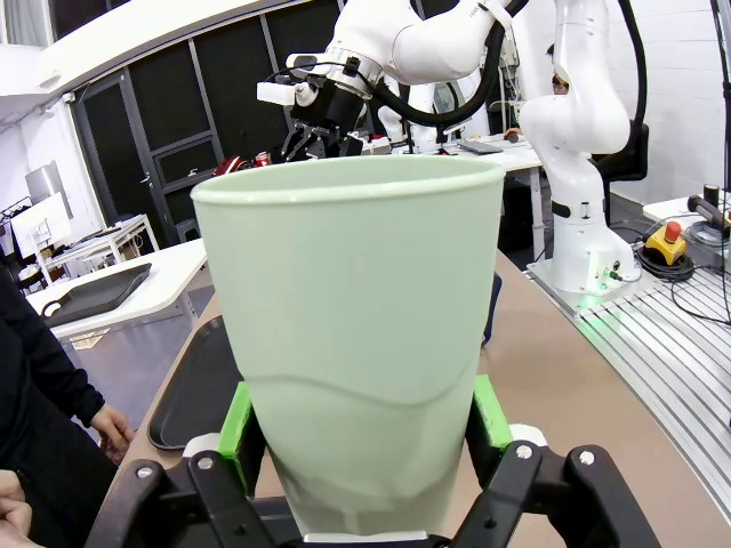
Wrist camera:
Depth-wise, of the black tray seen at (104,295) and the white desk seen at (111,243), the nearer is the black tray.
